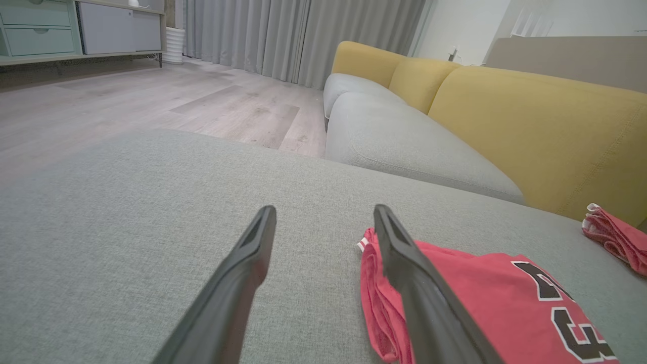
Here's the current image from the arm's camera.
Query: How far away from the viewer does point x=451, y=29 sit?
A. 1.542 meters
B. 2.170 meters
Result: B.
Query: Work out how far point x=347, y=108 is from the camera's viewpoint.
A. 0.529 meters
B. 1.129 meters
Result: B.
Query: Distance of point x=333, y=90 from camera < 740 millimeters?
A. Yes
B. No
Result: B.
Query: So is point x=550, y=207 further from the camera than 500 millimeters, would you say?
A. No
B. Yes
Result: B.
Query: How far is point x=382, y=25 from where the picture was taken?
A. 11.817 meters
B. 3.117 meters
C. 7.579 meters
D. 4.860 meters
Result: B.
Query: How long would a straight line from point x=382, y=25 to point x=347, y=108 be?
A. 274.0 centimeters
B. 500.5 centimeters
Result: A.
